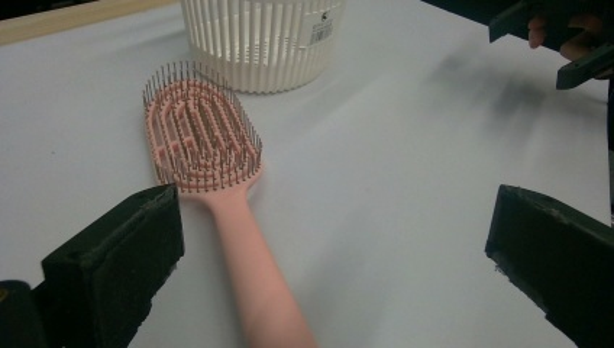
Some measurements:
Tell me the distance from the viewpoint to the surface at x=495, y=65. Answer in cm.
Around 41 centimetres
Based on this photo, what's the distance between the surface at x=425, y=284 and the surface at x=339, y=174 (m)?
Around 0.09 metres
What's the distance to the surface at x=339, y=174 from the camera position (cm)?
Around 24 centimetres
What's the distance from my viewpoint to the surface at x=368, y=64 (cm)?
Around 36 centimetres
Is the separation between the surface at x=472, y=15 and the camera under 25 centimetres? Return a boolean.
False
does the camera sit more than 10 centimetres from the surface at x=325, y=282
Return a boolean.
True
